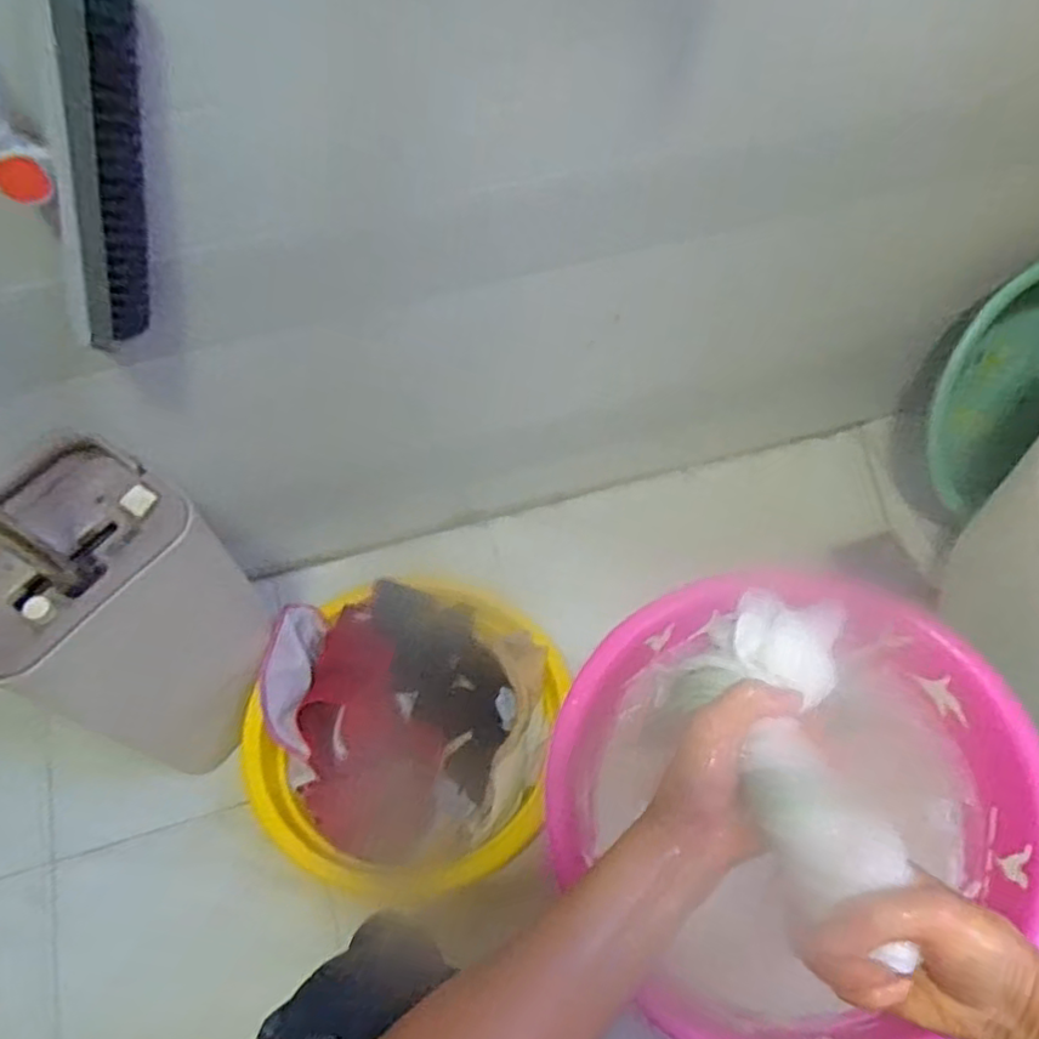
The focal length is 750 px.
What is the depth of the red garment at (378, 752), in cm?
85.7
